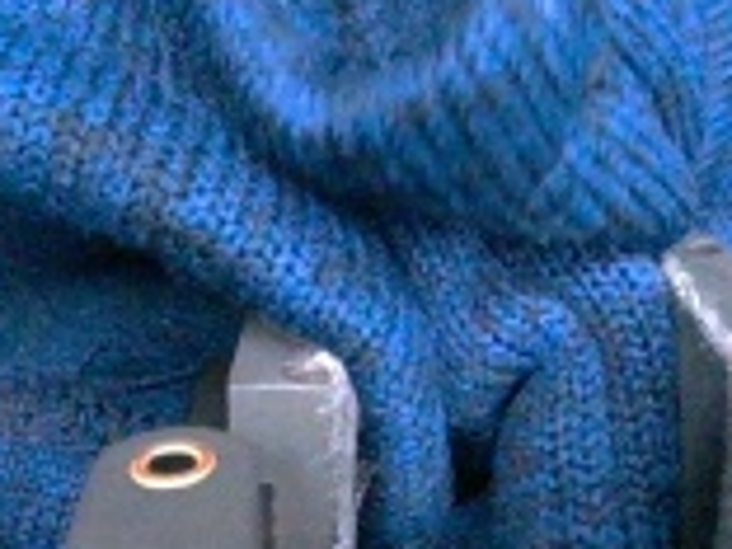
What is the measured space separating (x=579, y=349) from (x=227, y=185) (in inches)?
1.31

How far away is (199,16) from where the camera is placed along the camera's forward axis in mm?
82

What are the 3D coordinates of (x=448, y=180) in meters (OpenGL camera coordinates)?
(0.007, 0.008, -0.082)

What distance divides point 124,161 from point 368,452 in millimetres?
31

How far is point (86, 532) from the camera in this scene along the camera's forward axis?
0.066 meters

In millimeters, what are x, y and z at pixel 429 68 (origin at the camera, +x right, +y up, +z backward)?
(5, 16, -79)

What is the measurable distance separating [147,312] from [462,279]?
28 mm

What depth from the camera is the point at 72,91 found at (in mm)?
80

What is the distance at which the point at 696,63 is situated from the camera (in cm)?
9.2

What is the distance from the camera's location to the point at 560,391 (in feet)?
0.286

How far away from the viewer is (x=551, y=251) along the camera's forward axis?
8.9 cm

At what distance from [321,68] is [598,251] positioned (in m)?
0.029

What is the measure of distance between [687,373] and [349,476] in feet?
0.096

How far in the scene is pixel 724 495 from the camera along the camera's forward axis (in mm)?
78

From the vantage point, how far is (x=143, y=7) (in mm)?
85

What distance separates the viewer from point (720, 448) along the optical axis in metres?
0.078

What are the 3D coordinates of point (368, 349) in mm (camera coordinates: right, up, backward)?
(0, -6, -84)
